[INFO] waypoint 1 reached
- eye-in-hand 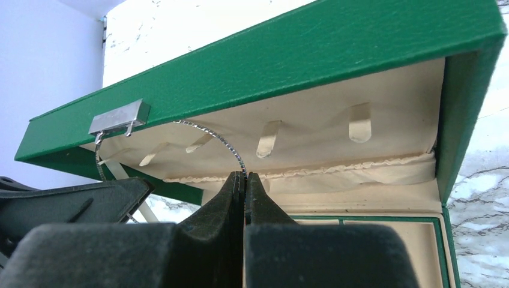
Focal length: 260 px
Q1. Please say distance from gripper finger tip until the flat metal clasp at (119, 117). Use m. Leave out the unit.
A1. 0.075

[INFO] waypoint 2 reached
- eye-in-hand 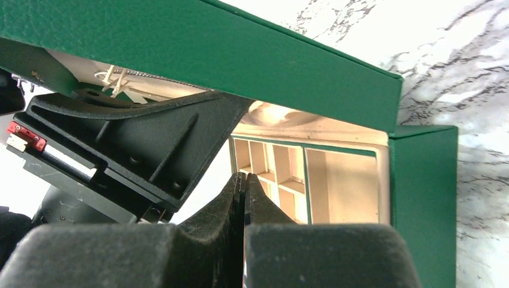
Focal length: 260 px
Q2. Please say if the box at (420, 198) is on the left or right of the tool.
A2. right

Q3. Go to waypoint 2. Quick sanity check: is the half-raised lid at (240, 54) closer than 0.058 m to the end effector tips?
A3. No.

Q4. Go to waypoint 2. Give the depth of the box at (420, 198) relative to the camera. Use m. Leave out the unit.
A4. 0.136

